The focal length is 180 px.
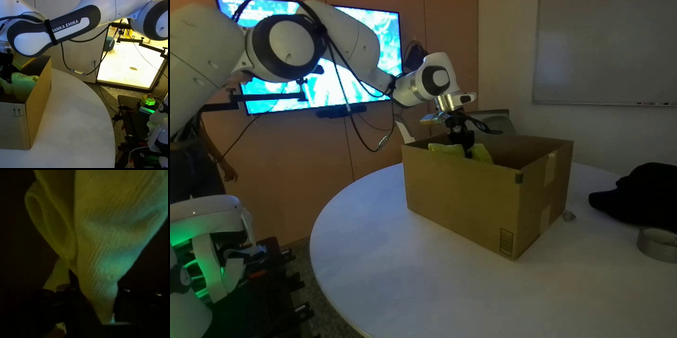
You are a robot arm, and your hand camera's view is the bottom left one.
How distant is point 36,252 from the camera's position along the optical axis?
402 millimetres

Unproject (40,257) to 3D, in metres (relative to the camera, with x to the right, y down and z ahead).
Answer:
(-0.098, 0.007, 0.408)

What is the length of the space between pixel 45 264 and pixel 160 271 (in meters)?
0.246

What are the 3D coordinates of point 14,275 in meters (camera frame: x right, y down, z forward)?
(-0.171, 0.053, 0.437)

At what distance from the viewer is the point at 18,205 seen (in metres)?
0.352

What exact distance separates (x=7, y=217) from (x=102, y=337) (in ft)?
1.137

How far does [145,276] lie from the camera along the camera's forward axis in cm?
42.5

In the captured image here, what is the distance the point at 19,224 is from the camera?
37.0 cm

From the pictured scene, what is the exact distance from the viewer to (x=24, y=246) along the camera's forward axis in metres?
0.394

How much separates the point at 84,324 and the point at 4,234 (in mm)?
349

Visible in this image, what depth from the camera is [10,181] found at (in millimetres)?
329

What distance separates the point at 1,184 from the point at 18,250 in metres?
0.140

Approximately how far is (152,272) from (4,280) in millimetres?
348

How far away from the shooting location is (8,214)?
1.181ft

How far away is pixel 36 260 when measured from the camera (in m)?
0.412

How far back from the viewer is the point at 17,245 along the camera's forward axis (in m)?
0.393

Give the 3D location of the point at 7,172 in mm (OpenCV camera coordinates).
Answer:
(-138, -149, 320)
